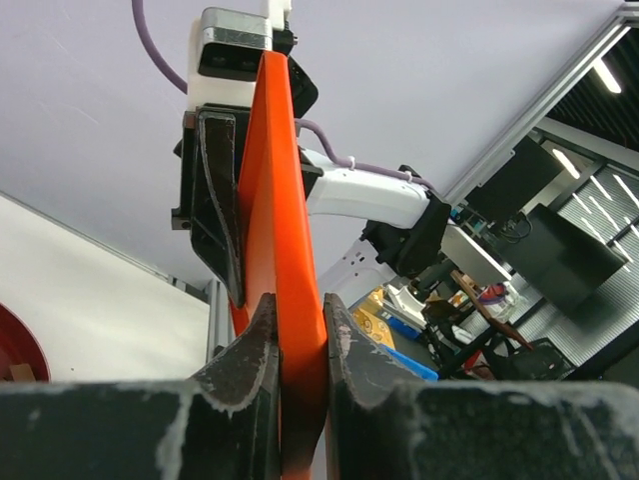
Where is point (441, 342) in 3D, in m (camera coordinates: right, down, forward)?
(1.062, 0.892, 3.764)

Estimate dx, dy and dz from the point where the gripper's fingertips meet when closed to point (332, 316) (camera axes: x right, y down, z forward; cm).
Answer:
(0.8, 0.0, -3.8)

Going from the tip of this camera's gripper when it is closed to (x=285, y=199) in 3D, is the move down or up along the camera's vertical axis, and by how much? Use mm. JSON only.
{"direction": "up", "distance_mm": 32}

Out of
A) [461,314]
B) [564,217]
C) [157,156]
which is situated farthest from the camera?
[564,217]

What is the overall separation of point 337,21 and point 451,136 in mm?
327

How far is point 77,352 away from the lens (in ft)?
1.851

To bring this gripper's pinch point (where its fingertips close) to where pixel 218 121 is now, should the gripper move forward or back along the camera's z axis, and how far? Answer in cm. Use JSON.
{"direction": "forward", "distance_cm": 12.6}

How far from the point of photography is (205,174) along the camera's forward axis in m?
0.293

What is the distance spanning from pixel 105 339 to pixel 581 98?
174.03 inches

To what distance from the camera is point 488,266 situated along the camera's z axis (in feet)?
3.815

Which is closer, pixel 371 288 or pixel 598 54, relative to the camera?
pixel 371 288

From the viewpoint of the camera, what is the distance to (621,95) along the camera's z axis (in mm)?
3390

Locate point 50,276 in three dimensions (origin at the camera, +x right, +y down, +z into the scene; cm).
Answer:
(-40.1, 5.4, 63.2)

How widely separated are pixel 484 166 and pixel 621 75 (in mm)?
3139

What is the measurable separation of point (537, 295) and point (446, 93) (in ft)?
13.707

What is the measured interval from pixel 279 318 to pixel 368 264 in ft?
1.634

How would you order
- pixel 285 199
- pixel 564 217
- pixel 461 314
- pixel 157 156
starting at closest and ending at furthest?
pixel 285 199 < pixel 157 156 < pixel 461 314 < pixel 564 217

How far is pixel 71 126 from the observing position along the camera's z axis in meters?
0.744

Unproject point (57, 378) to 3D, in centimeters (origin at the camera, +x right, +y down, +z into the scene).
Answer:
(-32.0, 16.9, 51.5)

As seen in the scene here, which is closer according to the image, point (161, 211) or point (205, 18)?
point (205, 18)

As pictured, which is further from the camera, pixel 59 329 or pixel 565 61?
pixel 565 61

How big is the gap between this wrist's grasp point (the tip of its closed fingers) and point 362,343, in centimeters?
5.7

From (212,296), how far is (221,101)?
2.094 ft

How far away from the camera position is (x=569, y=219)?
4.453m

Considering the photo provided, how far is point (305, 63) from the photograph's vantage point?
30.10 inches

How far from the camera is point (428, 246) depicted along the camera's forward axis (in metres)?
0.578

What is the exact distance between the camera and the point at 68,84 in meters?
0.711
